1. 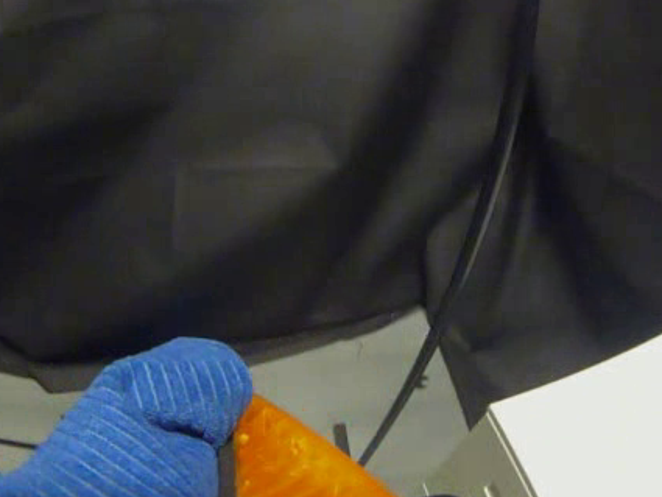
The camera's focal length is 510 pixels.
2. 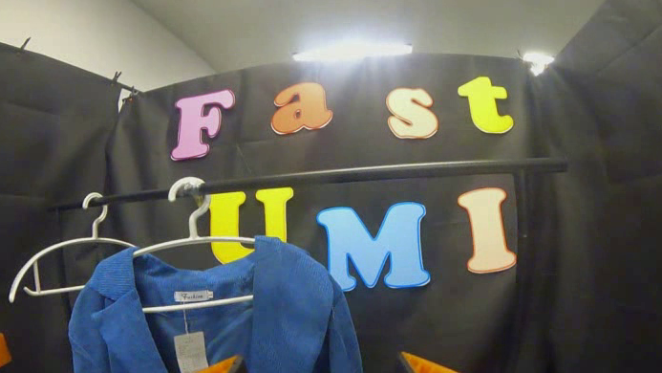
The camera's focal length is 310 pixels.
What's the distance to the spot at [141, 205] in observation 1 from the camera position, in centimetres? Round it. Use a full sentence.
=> Measured from the camera, the spot at [141, 205] in observation 1 is 96 cm away.
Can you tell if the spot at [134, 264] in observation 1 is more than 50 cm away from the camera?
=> yes
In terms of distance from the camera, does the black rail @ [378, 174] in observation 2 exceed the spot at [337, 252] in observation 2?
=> no
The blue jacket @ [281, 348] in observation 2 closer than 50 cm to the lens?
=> yes
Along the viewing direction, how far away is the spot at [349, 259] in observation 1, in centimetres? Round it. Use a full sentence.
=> Looking through the camera, the spot at [349, 259] in observation 1 is about 124 cm away.
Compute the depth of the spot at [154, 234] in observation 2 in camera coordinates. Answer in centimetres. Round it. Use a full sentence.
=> Relative to the camera, the spot at [154, 234] in observation 2 sits at a depth of 96 cm.
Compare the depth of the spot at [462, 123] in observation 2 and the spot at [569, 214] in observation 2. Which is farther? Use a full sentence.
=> Between the spot at [462, 123] in observation 2 and the spot at [569, 214] in observation 2, the greater distance from the camera belongs to the spot at [462, 123] in observation 2.
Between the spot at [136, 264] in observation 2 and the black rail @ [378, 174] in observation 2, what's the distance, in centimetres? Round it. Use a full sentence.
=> The real-world distance between the spot at [136, 264] in observation 2 and the black rail @ [378, 174] in observation 2 is approximately 33 cm.
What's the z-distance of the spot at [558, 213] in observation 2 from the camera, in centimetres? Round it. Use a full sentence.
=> In camera coordinates, the spot at [558, 213] in observation 2 has a depth of 75 cm.
